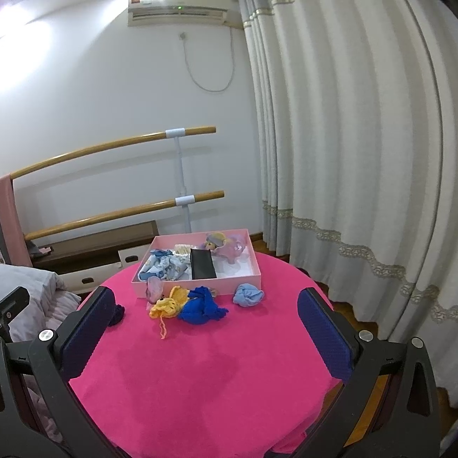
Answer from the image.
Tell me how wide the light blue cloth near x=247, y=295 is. 2.0 inches
